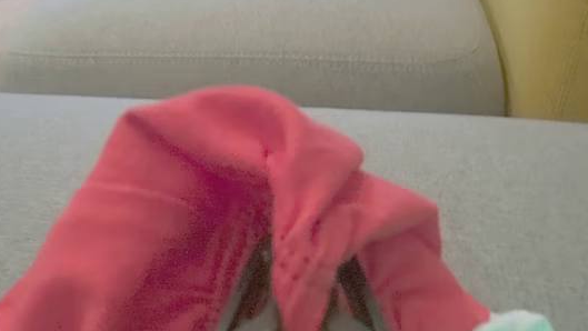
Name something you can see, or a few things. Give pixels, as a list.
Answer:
- garment [118,297]

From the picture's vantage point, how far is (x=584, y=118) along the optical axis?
0.49 metres

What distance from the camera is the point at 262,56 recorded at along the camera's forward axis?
1.818 ft

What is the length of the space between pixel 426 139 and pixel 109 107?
232 mm

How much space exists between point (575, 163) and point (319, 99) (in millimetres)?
276

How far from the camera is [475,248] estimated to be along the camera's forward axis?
0.26 m

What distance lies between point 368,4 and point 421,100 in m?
0.13

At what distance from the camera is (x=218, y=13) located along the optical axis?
59.4 cm

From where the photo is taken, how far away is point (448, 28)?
0.58m

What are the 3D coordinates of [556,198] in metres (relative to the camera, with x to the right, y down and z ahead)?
(0.140, 0.018, 0.289)

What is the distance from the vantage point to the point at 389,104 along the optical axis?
54.9 cm

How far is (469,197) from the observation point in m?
0.29

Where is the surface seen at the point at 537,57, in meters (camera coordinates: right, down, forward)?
(0.228, -0.101, 0.518)

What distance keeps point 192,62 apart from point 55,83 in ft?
0.50

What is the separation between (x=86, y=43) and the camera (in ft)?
1.92
